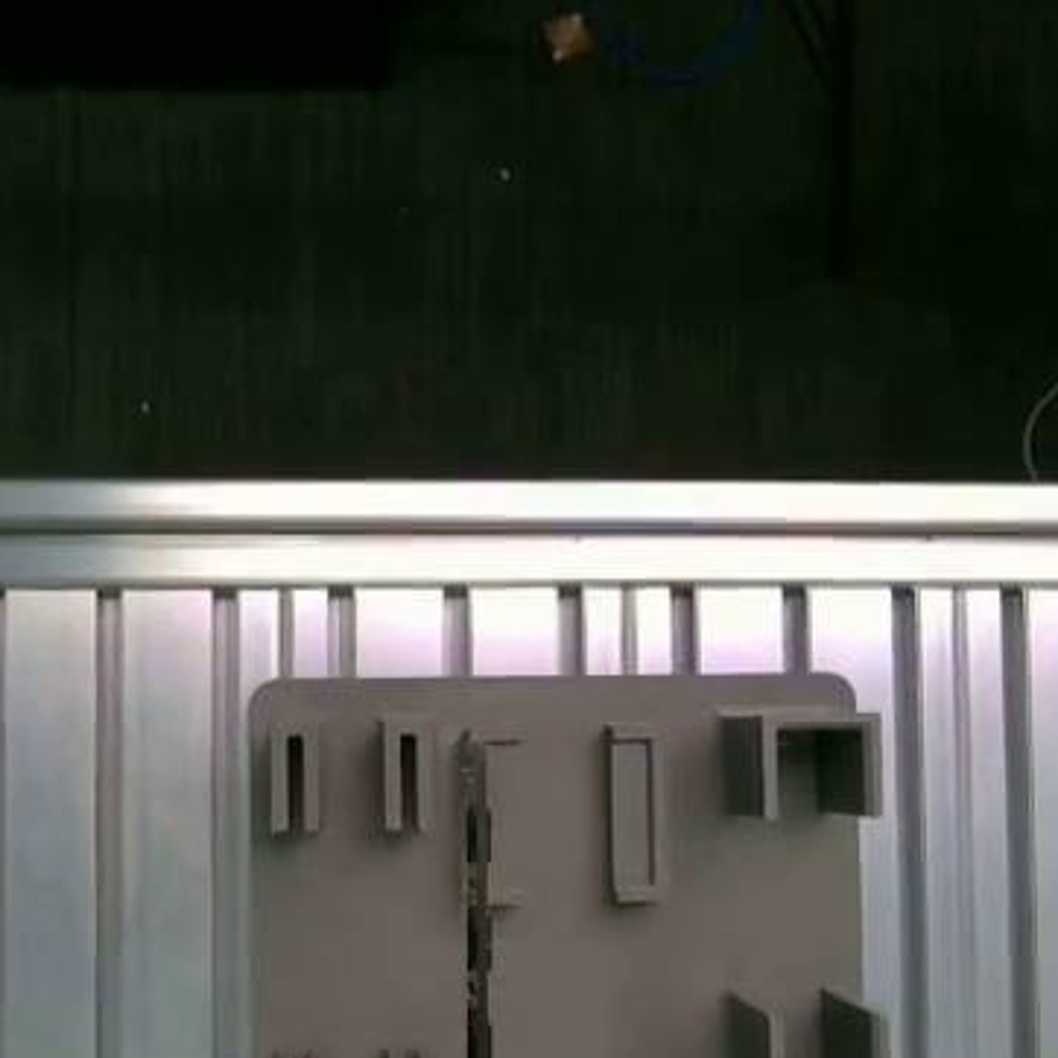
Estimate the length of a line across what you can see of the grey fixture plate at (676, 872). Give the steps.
Actual span ≈ 20.4 cm
Opposite edges: (256, 976), (858, 963)
Apparent span = sqrt((858 - 256)^2 + (976 - 963)^2) = 602 px
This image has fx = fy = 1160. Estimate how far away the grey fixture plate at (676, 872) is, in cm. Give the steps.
Distance = focal length * actual span / apparent span = 1160 * 20.4 / 602 = 39.3 cm
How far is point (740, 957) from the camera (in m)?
0.391
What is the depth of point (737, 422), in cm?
123.7
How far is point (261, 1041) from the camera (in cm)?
38.4
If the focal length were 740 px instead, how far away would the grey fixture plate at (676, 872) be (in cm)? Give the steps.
Distance = focal length * actual span / apparent span = 740 * 20.4 / 602 = 25.1 cm
